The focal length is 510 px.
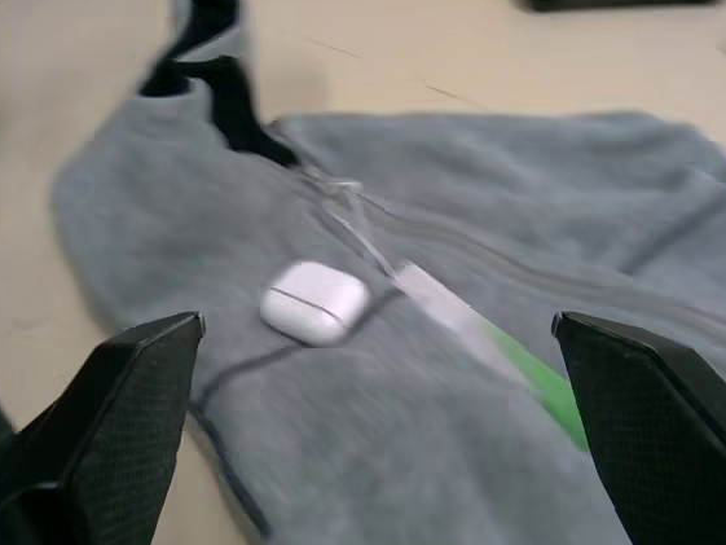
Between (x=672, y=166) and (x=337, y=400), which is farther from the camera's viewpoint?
(x=672, y=166)

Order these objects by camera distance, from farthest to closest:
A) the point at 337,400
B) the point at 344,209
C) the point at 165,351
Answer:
the point at 344,209 > the point at 337,400 > the point at 165,351

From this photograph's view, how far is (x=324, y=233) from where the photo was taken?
0.259m

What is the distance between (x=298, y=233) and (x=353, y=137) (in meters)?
0.094

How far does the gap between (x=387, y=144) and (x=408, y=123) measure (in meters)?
0.027

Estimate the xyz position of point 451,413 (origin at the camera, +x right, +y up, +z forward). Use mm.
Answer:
(30, -49, 178)

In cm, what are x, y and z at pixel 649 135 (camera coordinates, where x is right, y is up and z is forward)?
(17.0, 8.2, 31.3)

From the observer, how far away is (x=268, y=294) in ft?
0.719

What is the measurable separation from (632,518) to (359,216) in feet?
0.702

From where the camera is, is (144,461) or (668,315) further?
(668,315)

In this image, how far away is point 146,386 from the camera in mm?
73

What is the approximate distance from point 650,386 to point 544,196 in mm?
234

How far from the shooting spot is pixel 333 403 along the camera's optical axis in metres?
0.187

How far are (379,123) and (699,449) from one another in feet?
0.962

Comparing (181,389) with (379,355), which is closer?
(181,389)

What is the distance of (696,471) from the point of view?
6.4 centimetres

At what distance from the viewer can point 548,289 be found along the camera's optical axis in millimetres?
238

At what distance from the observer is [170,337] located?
8.6 cm

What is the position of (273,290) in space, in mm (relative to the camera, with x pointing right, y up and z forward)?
(-39, -8, 220)

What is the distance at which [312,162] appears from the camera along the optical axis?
12.11 inches

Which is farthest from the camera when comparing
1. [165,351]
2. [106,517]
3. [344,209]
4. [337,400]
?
[344,209]

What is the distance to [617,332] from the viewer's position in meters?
0.086

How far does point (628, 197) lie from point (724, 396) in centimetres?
25.0
